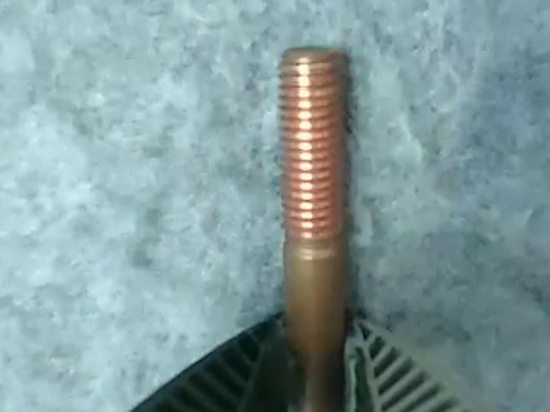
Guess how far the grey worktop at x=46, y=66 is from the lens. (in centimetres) about 10.4 centimetres
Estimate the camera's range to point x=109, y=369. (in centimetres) about 12.7 centimetres
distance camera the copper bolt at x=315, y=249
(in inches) about 4.3 inches
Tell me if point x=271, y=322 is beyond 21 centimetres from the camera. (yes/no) no
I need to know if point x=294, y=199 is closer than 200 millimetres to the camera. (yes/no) yes
